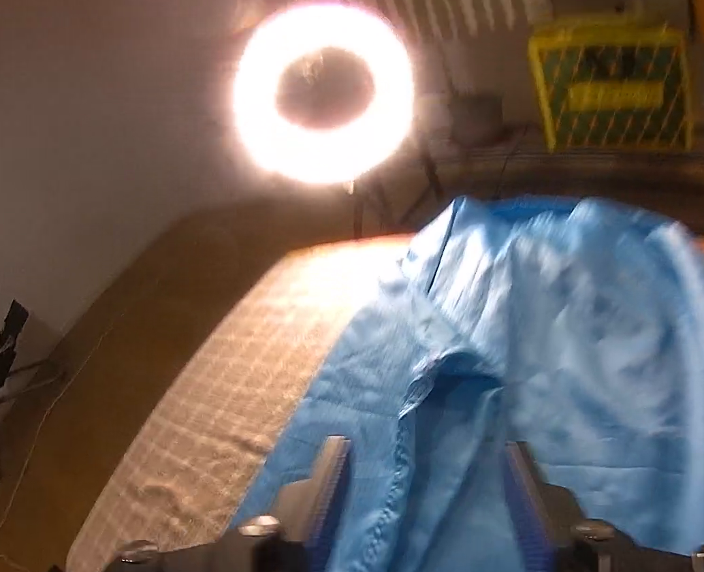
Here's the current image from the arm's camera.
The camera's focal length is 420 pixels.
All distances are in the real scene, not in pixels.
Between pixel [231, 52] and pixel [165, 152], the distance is 100 centimetres.
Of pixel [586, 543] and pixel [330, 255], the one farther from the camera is pixel [330, 255].
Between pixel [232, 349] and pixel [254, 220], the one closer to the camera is pixel [232, 349].
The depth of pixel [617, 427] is 24 centimetres.
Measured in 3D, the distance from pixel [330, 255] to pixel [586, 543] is 61 centimetres.
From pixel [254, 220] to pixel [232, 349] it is 152 centimetres.
